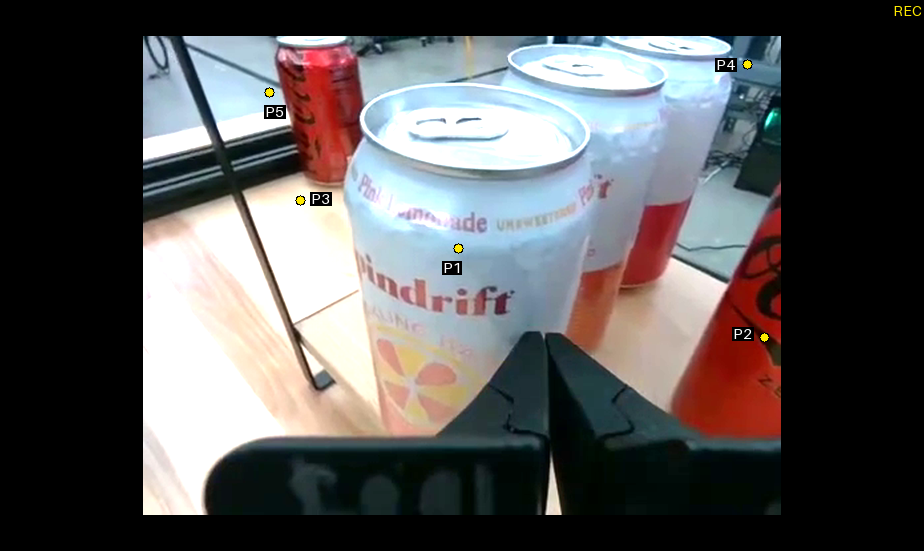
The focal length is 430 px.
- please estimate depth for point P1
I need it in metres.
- approx. 0.090 meters
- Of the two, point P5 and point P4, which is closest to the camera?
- point P4
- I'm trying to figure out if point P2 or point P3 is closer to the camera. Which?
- point P2
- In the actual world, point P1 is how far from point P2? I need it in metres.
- approx. 0.093 meters
